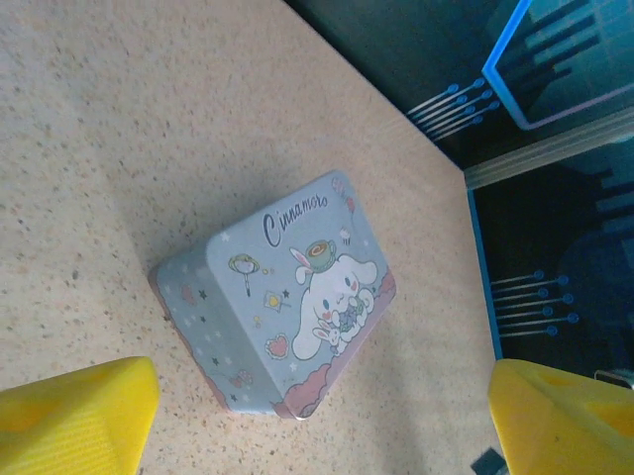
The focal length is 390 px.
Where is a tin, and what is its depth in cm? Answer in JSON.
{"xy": [287, 307], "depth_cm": 25.2}
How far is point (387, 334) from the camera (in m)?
0.47
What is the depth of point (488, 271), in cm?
83.4
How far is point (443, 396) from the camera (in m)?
0.53
